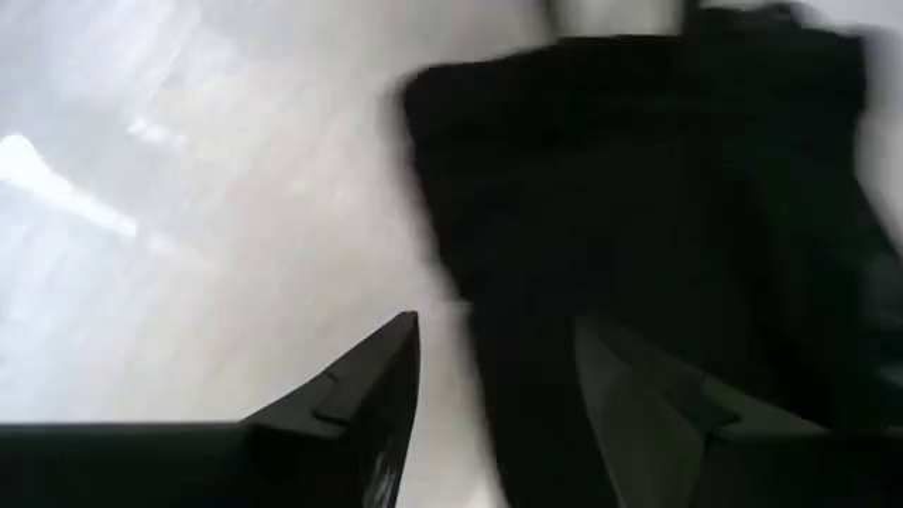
**Question:** Where does the black garment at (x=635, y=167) sit relative to the end effector, in its frame, along all three axes? Reply in plain English.
**Answer:** 6.4 centimetres right, 2.4 centimetres up and 9.2 centimetres forward from the fingertips.

